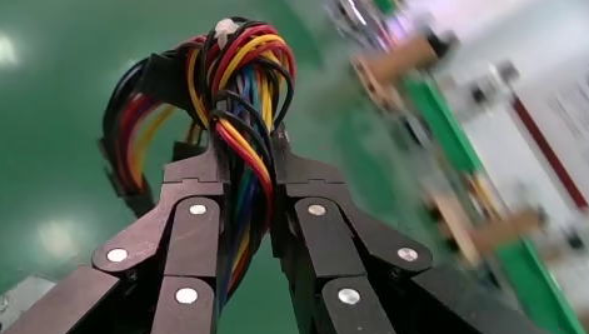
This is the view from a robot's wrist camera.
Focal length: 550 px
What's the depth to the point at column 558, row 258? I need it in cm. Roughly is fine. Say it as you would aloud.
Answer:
Five hundred fifty-six centimetres
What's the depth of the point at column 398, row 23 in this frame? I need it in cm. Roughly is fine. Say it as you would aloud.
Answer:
Five hundred twenty-six centimetres
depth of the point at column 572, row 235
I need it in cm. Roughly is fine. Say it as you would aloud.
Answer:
Five hundred fifty centimetres
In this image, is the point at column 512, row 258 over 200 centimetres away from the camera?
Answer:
Yep
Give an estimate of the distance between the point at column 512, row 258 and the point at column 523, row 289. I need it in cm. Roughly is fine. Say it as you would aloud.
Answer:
Twenty-seven centimetres
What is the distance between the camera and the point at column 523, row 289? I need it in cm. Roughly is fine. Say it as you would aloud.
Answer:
Four hundred eighty-three centimetres
